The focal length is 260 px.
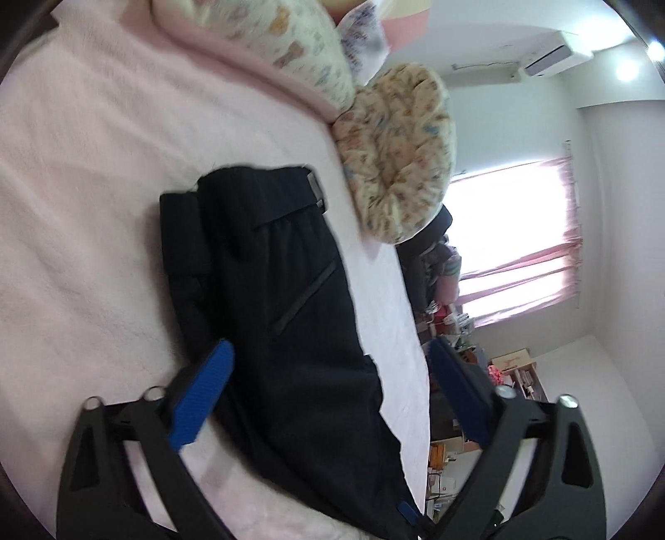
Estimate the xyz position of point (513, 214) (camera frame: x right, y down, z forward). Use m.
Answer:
(1.901, -0.581, 2.136)

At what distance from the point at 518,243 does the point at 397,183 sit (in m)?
2.408

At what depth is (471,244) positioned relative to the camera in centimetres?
237.1

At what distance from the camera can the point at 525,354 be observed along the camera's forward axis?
2.657m

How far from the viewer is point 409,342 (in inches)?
43.18

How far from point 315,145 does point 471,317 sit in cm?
281.9

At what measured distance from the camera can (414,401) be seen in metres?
0.915

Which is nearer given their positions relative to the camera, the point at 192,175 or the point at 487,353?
the point at 192,175

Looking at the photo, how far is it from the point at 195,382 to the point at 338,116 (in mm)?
676

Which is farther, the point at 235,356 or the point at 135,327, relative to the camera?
the point at 235,356

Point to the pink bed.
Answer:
(83, 208)

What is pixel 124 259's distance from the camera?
97 millimetres

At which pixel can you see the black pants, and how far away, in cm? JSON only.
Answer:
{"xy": [291, 316], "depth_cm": 18.3}

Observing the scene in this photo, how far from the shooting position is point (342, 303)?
10.91 inches

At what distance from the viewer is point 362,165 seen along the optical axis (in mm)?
634

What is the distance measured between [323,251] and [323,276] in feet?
0.077

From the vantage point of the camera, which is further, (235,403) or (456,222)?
(456,222)

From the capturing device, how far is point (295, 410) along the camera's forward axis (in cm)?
16.1

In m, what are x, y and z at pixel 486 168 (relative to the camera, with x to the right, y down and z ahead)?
(1.551, -1.023, 2.085)
